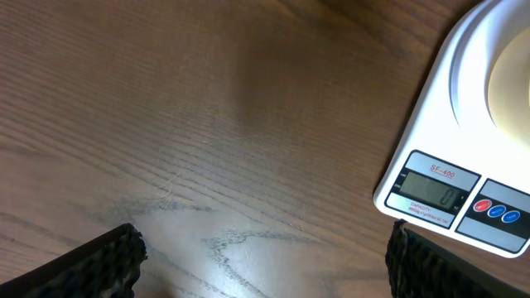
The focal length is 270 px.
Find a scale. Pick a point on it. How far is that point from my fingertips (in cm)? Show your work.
Where the fingertips would meet: at (264, 244), depth ~ 9.5 cm
Scale: at (453, 187), depth ~ 22.9 cm
Forward = object depth - fingertip depth = 22.9 - 9.5 = 13.4 cm
Right of the fingertips ~ 16.1 cm
Down from the fingertips ~ -0.1 cm
Total distance = sqrt(forward**2 + right**2 + down**2) = sqrt(13.4**2 + 16.1**2 + (-0.1)**2) = 20.9 cm
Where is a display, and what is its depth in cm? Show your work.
Pixel: (436, 194)
Edges: (425, 201), (433, 180)
Apparent size = sqrt((433 - 425)**2 + (201 - 180)**2) = 22 px
Real size ~ 1.9 cm
Depth = focal length * real size / apparent size = 270 * 1.9 / 22 = 23.3 cm
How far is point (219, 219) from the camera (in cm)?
24.4
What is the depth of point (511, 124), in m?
0.189
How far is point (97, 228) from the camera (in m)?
0.240
